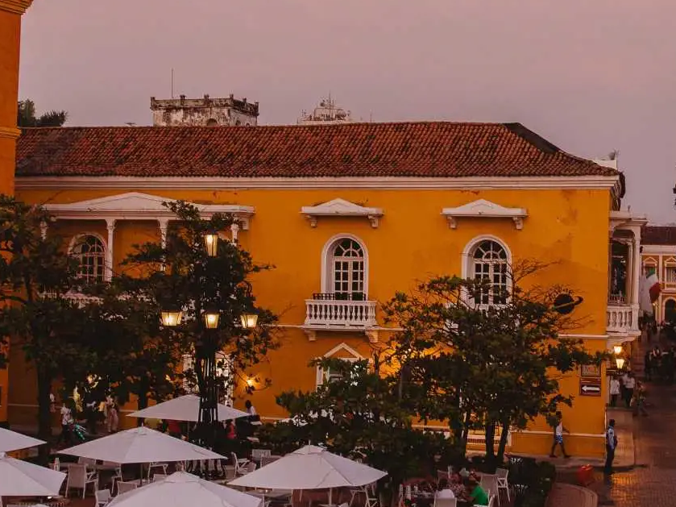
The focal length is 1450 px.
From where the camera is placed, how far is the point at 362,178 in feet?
126

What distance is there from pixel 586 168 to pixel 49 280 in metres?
15.4

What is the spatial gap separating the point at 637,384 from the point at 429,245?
15612 millimetres

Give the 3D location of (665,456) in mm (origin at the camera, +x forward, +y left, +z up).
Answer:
(37464, -8394, -5216)

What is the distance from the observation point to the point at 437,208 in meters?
38.0

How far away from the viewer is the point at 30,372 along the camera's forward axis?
131 ft

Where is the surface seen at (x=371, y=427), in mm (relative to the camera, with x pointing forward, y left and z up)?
(22405, -508, -2686)

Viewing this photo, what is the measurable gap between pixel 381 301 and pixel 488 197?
3.94 m

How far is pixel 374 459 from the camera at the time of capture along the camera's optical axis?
22570 millimetres

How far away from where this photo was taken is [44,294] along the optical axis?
29738 mm

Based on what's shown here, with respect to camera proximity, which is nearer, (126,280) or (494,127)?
(126,280)

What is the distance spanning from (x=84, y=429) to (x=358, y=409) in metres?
11.4

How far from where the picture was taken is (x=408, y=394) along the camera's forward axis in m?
25.2

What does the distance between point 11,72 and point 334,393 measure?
15.4 m

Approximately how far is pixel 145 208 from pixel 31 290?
12316 millimetres

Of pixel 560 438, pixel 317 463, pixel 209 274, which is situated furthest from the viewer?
pixel 560 438

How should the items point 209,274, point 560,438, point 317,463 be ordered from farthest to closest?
point 560,438, point 209,274, point 317,463

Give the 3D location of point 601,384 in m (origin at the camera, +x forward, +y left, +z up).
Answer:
(36.60, -6.61, -3.30)

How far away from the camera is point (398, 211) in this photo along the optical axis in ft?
126

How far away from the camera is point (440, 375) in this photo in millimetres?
29372

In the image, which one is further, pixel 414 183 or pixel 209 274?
pixel 414 183

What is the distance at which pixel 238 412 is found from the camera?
30.1 meters

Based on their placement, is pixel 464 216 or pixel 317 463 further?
pixel 464 216
